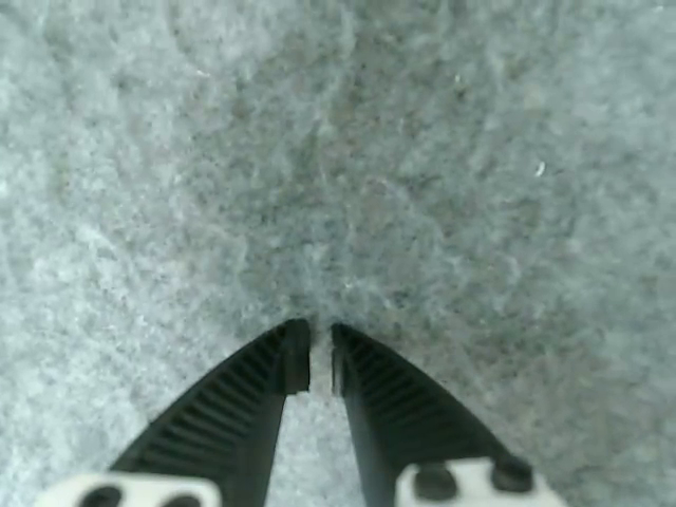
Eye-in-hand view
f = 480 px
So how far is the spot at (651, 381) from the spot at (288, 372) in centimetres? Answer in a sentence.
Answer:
The estimated distance from the spot at (288, 372) to the spot at (651, 381) is 9.1 cm.
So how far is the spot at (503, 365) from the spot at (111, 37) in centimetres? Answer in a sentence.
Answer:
The estimated distance from the spot at (111, 37) to the spot at (503, 365) is 11.9 cm.
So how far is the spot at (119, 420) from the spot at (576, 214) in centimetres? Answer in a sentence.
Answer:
The estimated distance from the spot at (576, 214) to the spot at (119, 420) is 12.9 cm.
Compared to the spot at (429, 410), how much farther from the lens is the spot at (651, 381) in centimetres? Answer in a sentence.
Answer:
Taking the spot at (429, 410) as the reference, the spot at (651, 381) is farther away by 2.5 cm.
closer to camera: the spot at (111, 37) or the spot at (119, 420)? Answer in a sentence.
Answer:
Between the spot at (111, 37) and the spot at (119, 420), the one more in the foreground is the spot at (111, 37).
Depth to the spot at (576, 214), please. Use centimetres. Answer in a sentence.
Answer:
The spot at (576, 214) appears at a camera distance of 10.6 cm.
